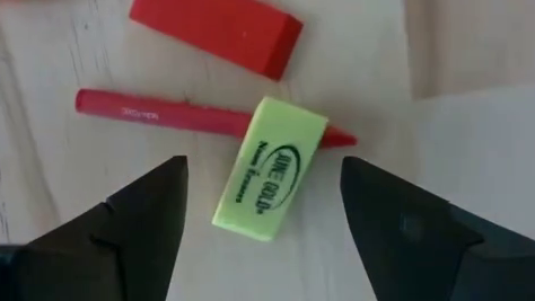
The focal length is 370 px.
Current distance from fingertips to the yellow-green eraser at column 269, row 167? 0.1 inches.
